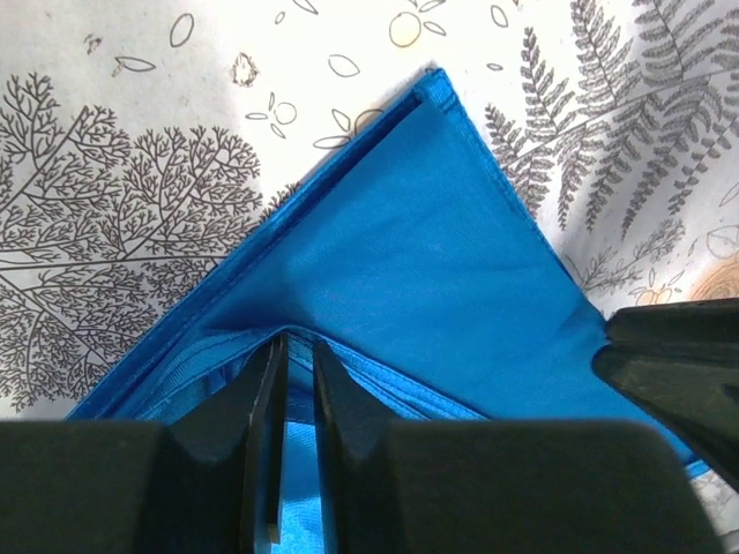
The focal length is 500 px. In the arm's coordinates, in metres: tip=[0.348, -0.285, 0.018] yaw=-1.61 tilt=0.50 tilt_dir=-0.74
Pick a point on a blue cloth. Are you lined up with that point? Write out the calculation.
Blue cloth: pixel (401, 266)
Where the gripper would land: (295, 342)
Gap right in the image ≈ 0.033 m
Gap up in the image ≈ 0.021 m
Image right, in the arm's axes = (cos(yaw), sin(yaw)) = (cos(-1.61), sin(-1.61)) = (-0.039, -0.999)
Image up, in the arm's axes = (-sin(yaw), cos(yaw)) = (0.999, -0.039)
Move = gap right * image right + gap up * image up = 0.033 * (-0.039, -0.999) + 0.021 * (0.999, -0.039) = (0.020, -0.034) m
Target = tip + move = (0.348, -0.285) + (0.020, -0.034) = (0.368, -0.319) m
Length of the move = sqrt(0.020^2 + (-0.034)^2) = 0.039 m
Lined up (within 0.02 m)? 0.039 >= 0.02, so no
